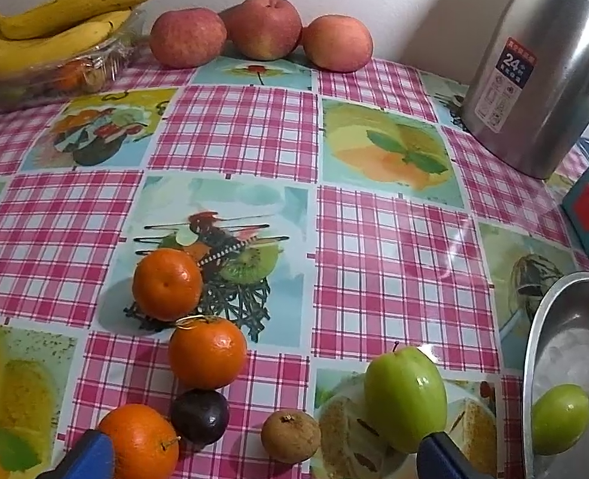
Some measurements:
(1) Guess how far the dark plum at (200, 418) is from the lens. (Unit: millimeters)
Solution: about 139 millimeters
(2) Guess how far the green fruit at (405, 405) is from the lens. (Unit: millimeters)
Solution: about 140 millimeters
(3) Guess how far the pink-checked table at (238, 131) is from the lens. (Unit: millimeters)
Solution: about 279 millimeters
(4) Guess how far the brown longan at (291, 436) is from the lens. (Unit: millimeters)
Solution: about 137 millimeters
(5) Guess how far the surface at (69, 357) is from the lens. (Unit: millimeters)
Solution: about 163 millimeters
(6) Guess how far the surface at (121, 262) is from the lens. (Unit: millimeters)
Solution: about 202 millimeters
